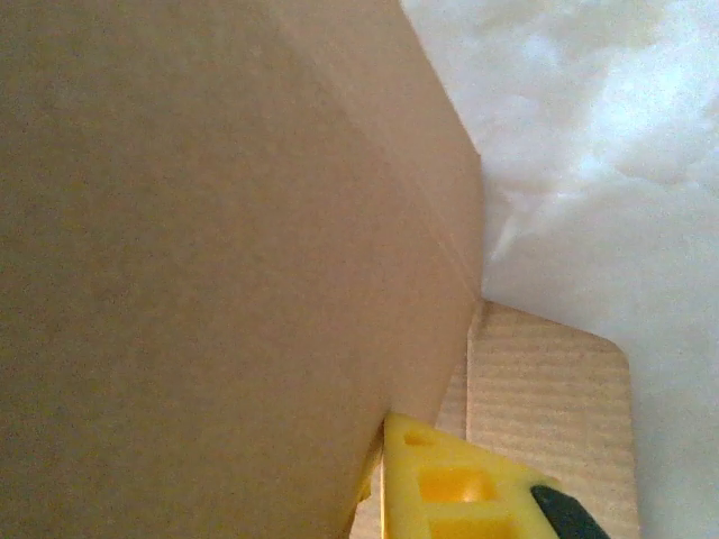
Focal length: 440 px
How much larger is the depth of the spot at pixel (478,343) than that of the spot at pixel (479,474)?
78 mm
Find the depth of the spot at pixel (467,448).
76 mm
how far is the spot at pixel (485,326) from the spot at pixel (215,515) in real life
110 mm
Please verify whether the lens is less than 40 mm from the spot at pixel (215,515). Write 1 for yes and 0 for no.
0
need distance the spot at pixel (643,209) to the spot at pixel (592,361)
48 mm
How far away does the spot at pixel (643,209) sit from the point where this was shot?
132 mm
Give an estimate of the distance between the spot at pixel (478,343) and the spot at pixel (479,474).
81 mm
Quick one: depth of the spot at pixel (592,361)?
129 mm
